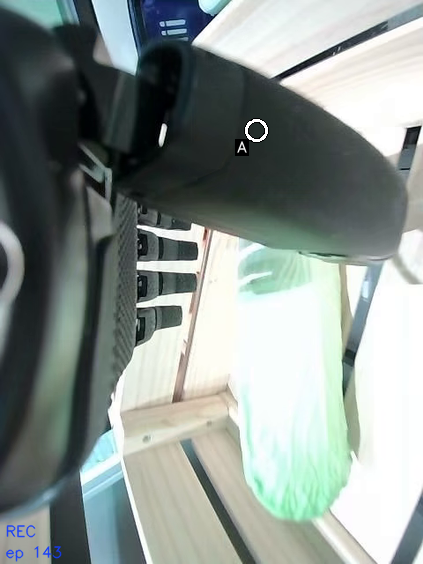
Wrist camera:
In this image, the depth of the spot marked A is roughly 4.8 centimeters.
